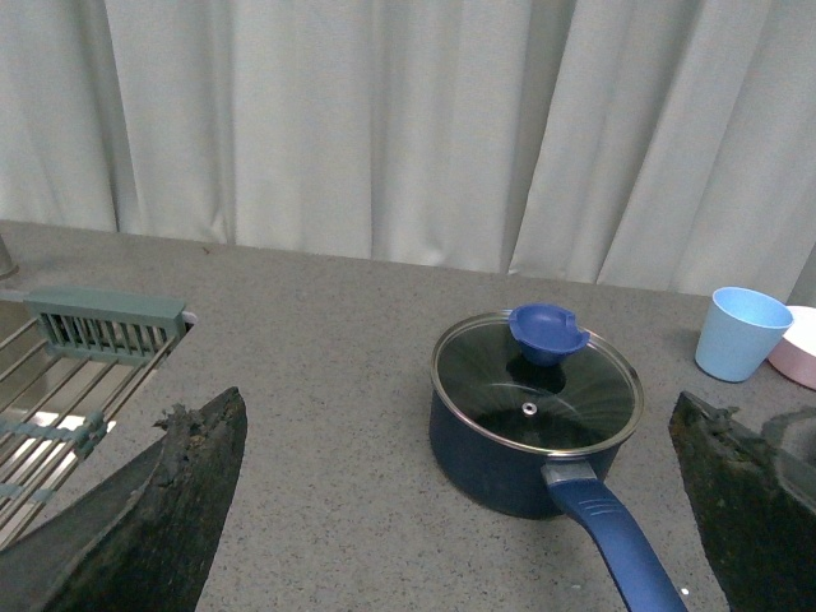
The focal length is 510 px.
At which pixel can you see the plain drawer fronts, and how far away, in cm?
not visible
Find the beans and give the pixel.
no beans in view
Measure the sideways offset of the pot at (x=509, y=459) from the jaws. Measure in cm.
right 6.1 centimeters
